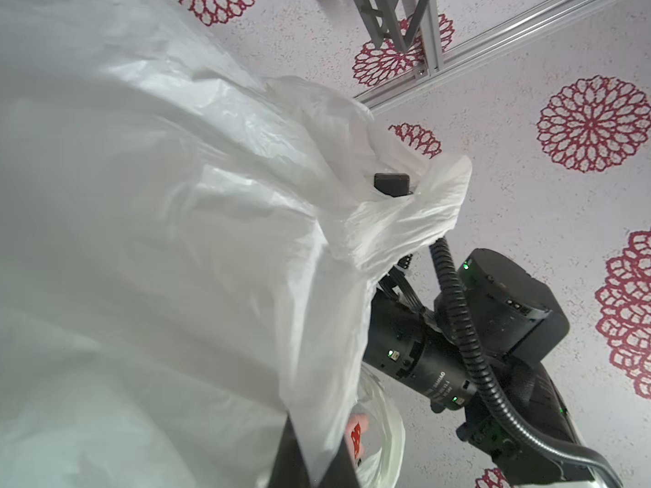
### distance from camera to the point at (552, 344), in cm? A rough figure will do.
20 cm from the camera.

### The point at (544, 302) vs the point at (628, 335), which is nearer the lens?
That would be the point at (544, 302).

### How far from the camera would you say the point at (486, 50) is, in cm? A rough figure will do.
64 cm or so.

### Give the depth of the point at (621, 429) relative to the camera. Report lengths in cm. A rough figure will do.
Close to 58 cm.

### In three-dimensional space, how far apart are the point at (486, 50) and the point at (409, 141), in cm? A rough figure will do.
I'd say 23 cm.

### At what distance from the camera does the point at (644, 487) appear, in cm? A rough figure will do.
The point at (644, 487) sits about 57 cm away.

